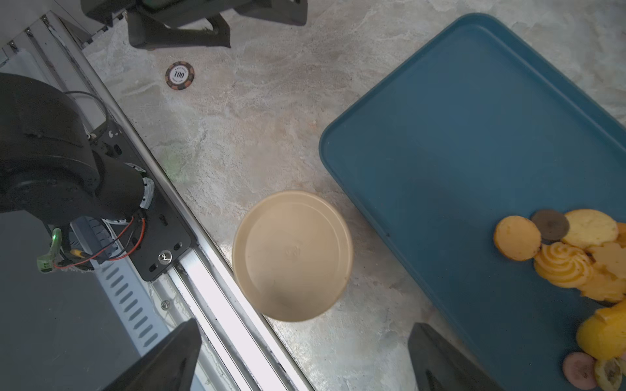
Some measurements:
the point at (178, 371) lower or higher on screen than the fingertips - Lower.
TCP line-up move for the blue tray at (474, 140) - Right: 19.7 centimetres, up: 3.9 centimetres.
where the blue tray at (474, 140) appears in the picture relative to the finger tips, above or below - Above.
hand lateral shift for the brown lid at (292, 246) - Left: 0.8 centimetres.
